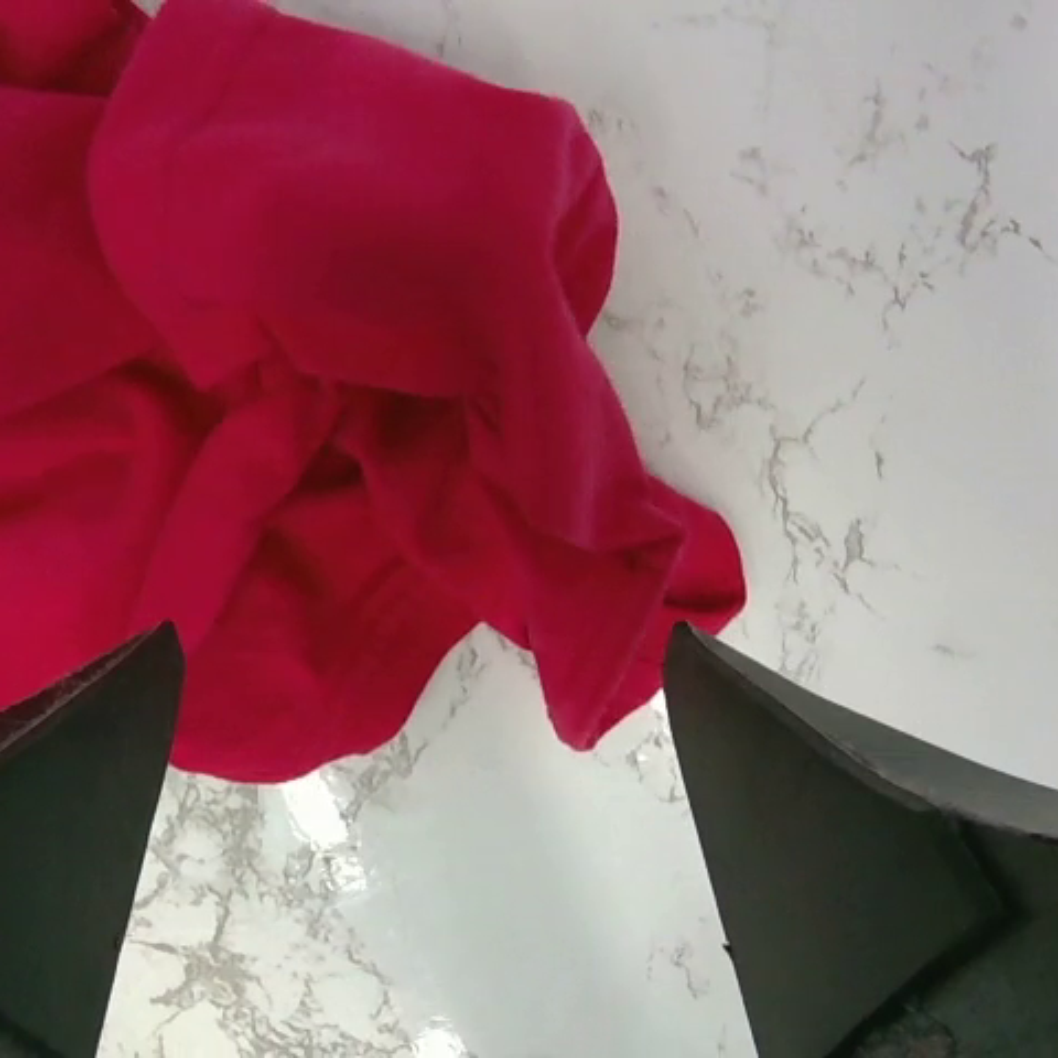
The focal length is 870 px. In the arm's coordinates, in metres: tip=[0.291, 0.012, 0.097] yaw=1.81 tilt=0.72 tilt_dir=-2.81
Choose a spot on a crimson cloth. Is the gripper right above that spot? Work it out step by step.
Crimson cloth: pixel (181, 318)
Where the gripper would land: (442, 575)
Offset right in the picture ≈ -0.053 m
Offset up in the picture ≈ 0.060 m
Picture right, in the arm's axes = (cos(yaw), sin(yaw)) = (cos(1.81), sin(1.81)) = (-0.237, 0.972)
Picture up, in the arm's axes = (-sin(yaw), cos(yaw)) = (-0.972, -0.237)
Move = offset right × picture right + offset up × picture up = -0.053 × (-0.237, 0.972) + 0.060 × (-0.972, -0.237) = (-0.046, -0.066) m
New position = tip + move = (0.291, 0.012) + (-0.046, -0.066) = (0.245, -0.054) m
Distance to move = √((-0.046)² + (-0.066)²) = 0.080 m
Lined up (within 0.02 m)? 0.080 ≥ 0.02, so no
